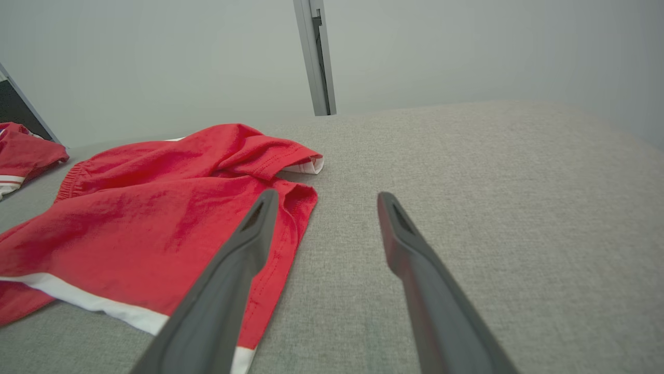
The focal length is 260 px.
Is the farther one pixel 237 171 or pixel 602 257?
pixel 237 171

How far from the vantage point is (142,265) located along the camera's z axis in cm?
19.2

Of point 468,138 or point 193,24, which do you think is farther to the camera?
point 193,24

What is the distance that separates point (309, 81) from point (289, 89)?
58 mm

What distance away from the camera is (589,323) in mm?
128

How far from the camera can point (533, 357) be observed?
122 millimetres

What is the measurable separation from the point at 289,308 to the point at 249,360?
3.4cm

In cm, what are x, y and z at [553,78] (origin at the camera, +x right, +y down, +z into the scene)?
(53.2, -25.3, 58.1)

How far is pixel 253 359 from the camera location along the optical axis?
0.14 meters

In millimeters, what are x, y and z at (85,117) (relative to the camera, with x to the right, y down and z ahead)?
(-799, -219, 790)

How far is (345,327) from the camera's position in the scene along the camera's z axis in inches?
5.82

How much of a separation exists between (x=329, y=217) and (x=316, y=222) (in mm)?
11

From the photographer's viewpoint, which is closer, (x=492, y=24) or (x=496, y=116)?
(x=496, y=116)

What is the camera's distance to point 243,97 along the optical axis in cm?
69.7

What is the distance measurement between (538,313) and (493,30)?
24.68 inches

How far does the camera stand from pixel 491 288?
153 mm

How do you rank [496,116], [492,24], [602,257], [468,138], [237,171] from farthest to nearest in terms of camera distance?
[492,24] > [496,116] > [468,138] > [237,171] > [602,257]

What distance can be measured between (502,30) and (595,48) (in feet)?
0.72

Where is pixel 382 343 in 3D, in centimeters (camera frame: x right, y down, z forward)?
(2.9, 8.8, 13.9)

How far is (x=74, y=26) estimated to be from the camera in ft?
2.04

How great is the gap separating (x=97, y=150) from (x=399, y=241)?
0.58 m

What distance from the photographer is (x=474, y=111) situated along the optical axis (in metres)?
0.35

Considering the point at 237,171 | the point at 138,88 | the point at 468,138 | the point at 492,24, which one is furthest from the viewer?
the point at 138,88
